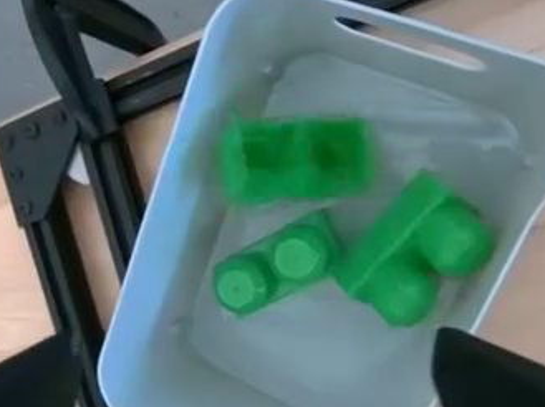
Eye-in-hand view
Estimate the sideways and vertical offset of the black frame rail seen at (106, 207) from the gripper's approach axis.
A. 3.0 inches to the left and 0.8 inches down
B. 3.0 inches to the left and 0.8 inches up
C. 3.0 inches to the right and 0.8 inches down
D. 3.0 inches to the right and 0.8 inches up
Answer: A
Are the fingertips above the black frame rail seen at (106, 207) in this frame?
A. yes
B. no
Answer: B
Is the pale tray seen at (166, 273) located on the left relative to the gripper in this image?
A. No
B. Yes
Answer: B
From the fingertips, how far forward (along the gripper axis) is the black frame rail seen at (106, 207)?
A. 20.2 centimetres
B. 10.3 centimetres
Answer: A
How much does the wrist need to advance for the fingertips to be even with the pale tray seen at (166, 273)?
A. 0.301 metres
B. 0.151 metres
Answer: B
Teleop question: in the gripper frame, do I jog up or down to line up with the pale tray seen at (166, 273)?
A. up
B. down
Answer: B
